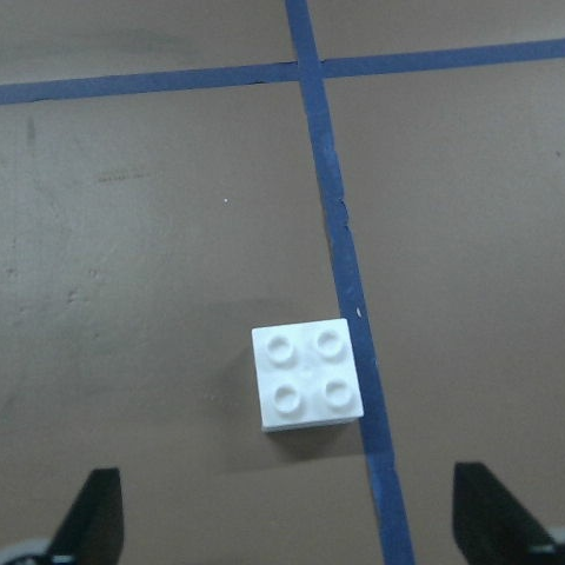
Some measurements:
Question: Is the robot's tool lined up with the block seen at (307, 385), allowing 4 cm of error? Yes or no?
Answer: Yes

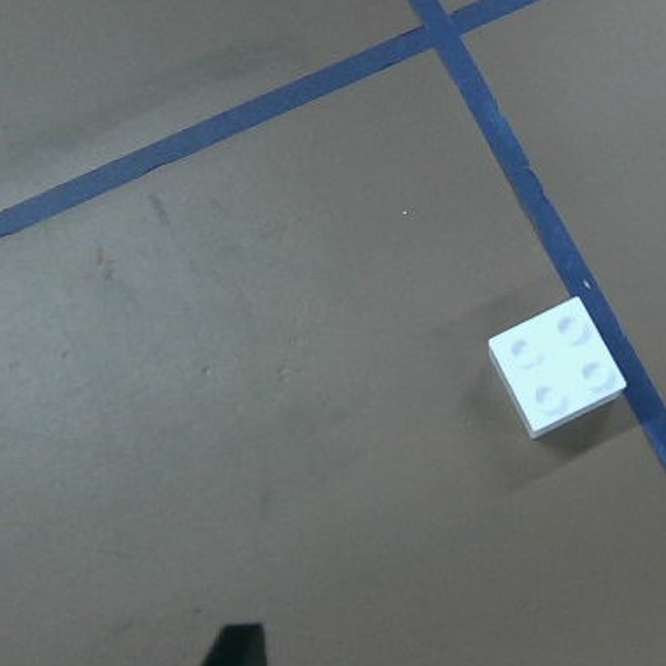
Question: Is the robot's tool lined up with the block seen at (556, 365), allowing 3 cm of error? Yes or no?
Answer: No

